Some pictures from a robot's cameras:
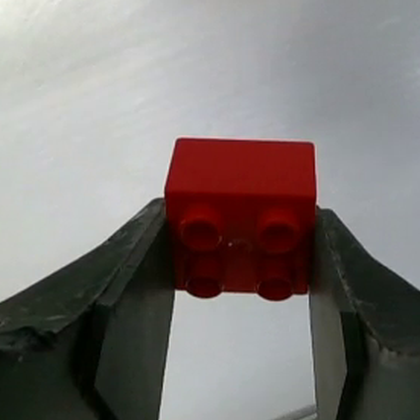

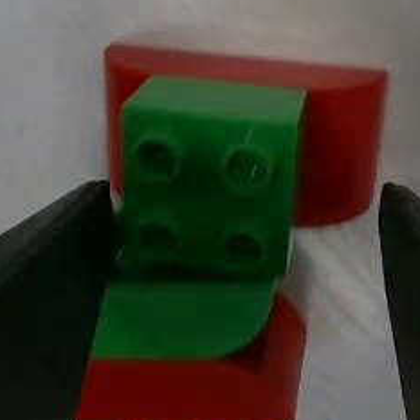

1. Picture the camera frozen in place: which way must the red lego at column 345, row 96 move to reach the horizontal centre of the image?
Left.
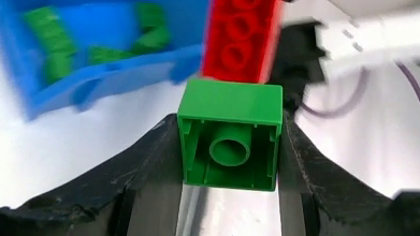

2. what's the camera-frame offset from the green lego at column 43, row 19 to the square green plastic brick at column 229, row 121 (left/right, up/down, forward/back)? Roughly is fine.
23cm to the right / 8cm down / 36cm back.
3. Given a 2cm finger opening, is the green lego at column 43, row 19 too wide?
Yes.
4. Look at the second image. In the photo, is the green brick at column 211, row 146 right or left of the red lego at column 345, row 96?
Left.
